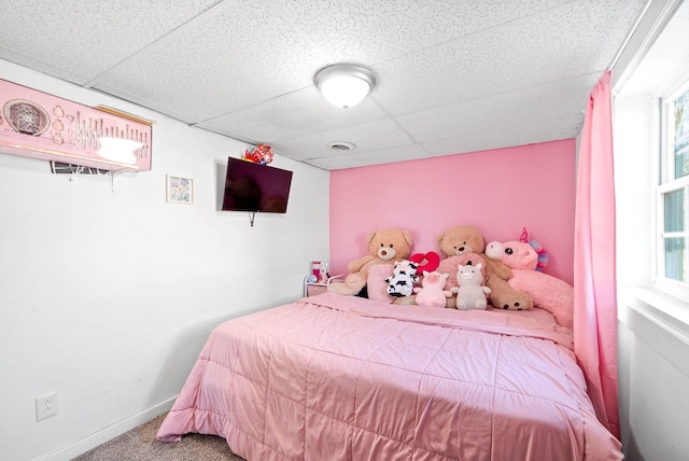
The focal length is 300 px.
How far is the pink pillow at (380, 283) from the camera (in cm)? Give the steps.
Edge pixels: (380, 263), (380, 301)
Actual size ≈ 37.9 cm
Size in the image = 301 - 263 = 38 px
Distance from the camera = focal length · actual size / size in the image = 300 · 37.9 / 38 = 299.2 cm
